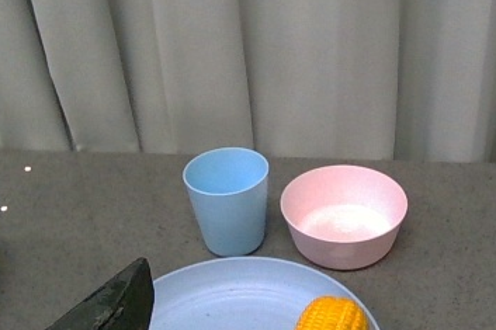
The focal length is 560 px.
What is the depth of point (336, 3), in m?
0.574
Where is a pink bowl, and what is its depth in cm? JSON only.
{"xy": [344, 211], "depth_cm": 58.6}
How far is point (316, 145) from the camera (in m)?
0.681
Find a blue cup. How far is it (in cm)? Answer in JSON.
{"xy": [226, 179], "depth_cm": 55.0}
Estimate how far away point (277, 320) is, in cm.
45.9
